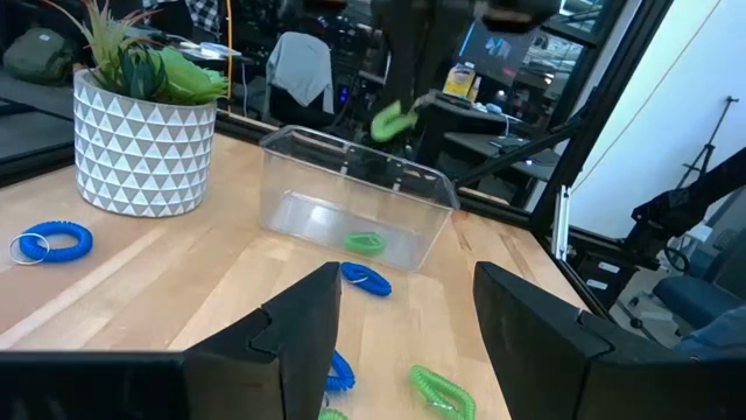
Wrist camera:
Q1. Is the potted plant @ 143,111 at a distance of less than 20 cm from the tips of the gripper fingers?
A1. No.

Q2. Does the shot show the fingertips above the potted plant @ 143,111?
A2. No.

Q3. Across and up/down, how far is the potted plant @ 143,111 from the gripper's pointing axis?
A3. 23.1 cm to the left; 2.6 cm up.

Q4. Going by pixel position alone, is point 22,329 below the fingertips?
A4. Yes.

